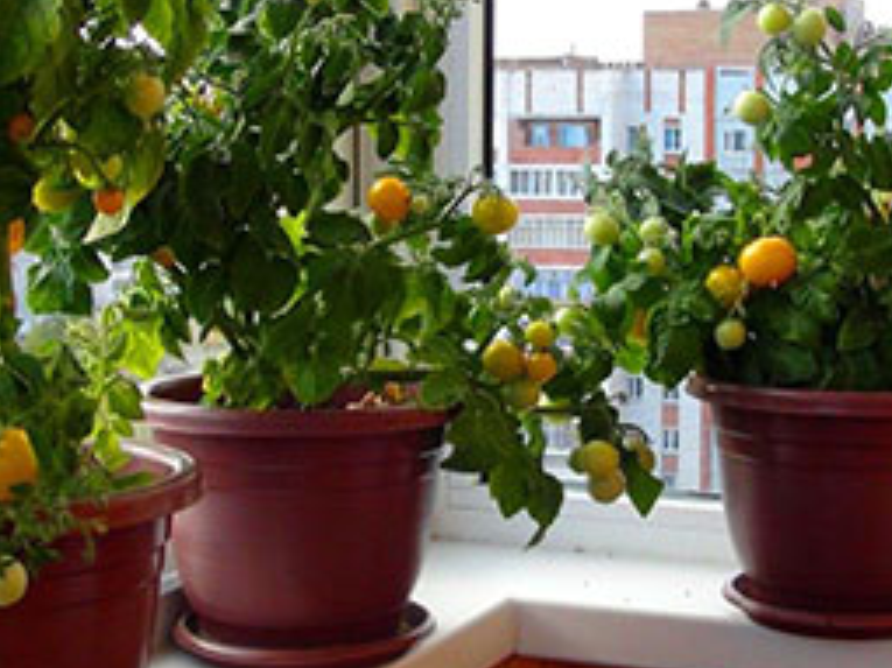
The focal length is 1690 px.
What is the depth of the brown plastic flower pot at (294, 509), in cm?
134.6
